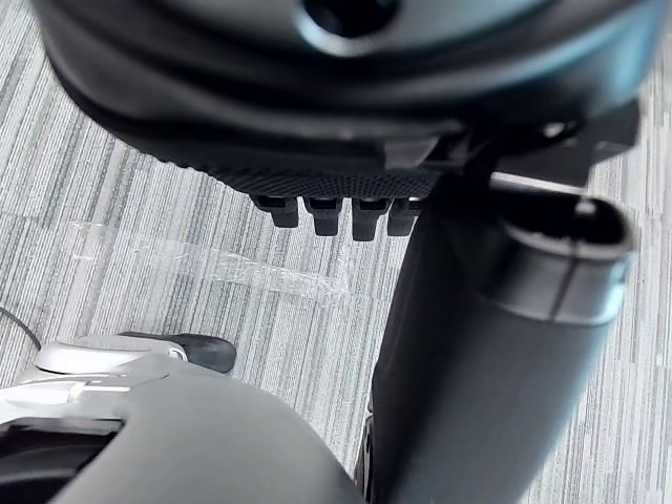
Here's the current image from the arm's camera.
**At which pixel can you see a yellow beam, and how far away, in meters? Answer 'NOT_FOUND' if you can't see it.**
NOT_FOUND

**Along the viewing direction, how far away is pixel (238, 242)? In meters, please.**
0.571 metres

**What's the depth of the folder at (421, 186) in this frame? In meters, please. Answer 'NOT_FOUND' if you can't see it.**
NOT_FOUND

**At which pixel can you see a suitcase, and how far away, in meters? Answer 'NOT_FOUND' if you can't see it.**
NOT_FOUND

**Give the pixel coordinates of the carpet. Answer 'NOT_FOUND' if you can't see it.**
(51, 172)

